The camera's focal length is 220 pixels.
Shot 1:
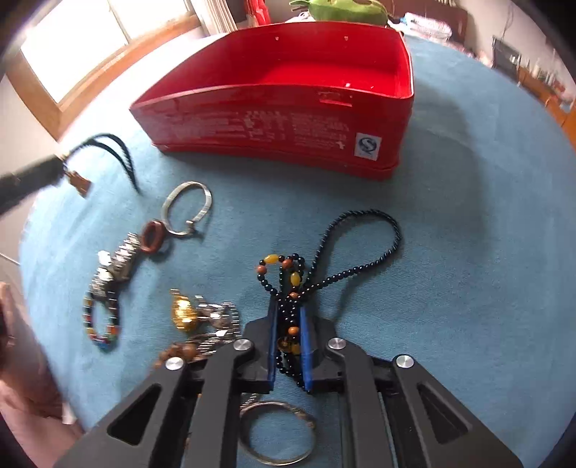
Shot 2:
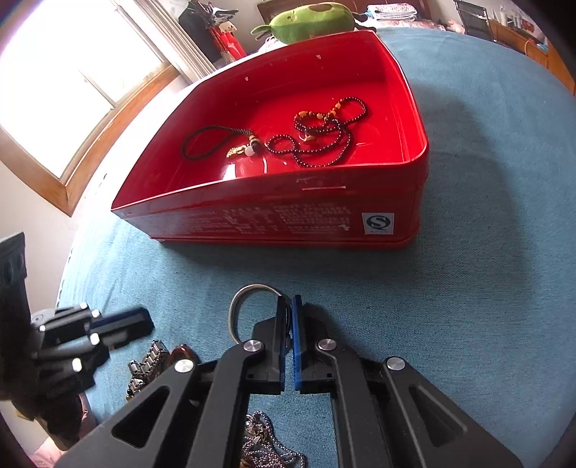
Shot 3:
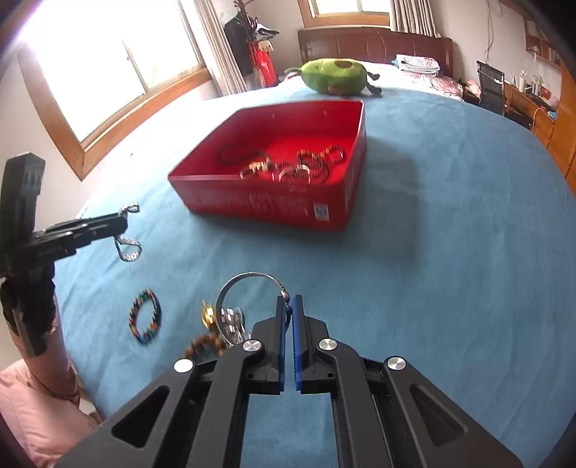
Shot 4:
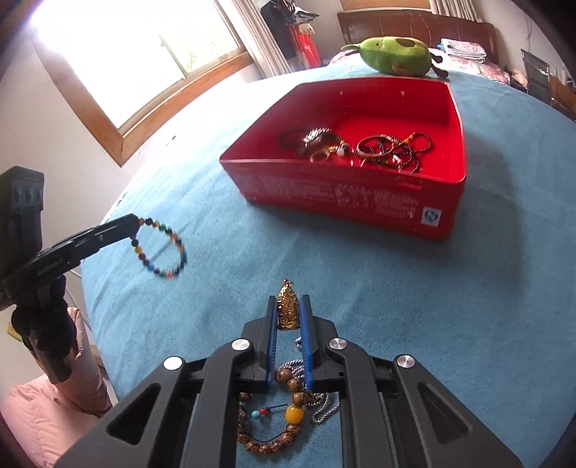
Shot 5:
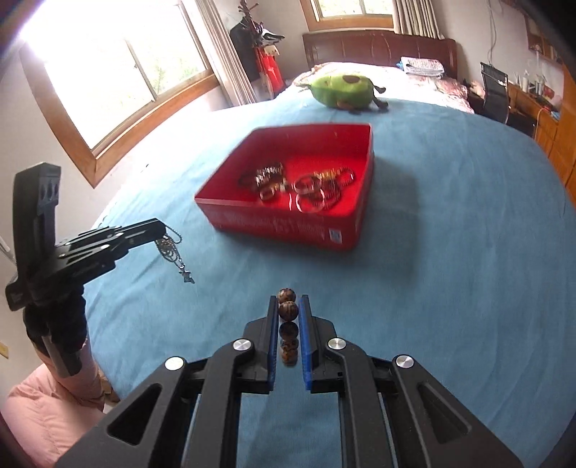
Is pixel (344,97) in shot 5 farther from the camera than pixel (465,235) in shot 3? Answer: yes
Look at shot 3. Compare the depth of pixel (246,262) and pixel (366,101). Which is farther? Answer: pixel (366,101)
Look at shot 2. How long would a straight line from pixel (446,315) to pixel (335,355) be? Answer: 7.1 centimetres
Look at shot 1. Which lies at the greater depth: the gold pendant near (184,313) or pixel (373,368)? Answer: the gold pendant near (184,313)
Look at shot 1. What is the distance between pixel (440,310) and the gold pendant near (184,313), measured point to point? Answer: 15.7 centimetres
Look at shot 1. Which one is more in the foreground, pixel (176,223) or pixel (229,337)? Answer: pixel (229,337)
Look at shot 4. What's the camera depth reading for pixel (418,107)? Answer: 23.7 centimetres
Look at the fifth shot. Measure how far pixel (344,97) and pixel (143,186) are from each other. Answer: 65.8 centimetres
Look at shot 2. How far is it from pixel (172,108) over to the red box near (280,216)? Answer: 65.6 centimetres
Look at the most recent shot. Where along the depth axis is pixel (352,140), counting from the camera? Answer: 36.9 centimetres
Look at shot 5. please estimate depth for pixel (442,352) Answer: 17.4 centimetres
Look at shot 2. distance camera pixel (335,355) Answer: 7.0 centimetres
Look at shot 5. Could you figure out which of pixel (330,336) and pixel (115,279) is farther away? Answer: pixel (115,279)
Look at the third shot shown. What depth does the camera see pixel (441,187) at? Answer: 23.8 centimetres
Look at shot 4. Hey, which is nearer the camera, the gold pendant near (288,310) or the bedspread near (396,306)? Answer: the gold pendant
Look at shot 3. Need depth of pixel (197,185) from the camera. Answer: 25.7 centimetres
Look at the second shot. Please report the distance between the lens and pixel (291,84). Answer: 23.0 centimetres
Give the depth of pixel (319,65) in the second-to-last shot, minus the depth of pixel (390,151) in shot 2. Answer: 160.0 centimetres
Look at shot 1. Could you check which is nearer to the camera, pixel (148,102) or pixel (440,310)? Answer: pixel (440,310)
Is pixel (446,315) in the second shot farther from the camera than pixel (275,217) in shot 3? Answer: no
